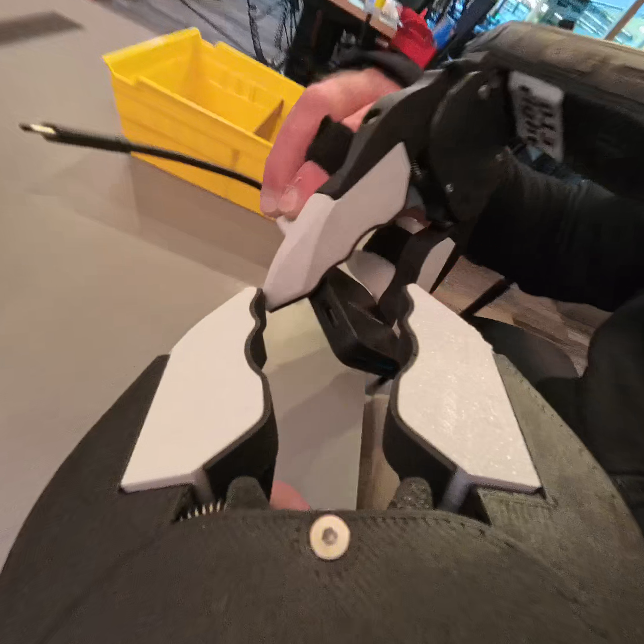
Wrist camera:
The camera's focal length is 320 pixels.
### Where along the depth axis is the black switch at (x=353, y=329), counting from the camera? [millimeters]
about 130 mm

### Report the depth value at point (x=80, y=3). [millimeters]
about 577 mm

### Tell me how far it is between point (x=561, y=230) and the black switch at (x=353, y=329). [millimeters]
about 296 mm

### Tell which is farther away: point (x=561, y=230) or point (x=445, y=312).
point (x=561, y=230)

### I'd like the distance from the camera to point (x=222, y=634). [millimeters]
about 42 mm

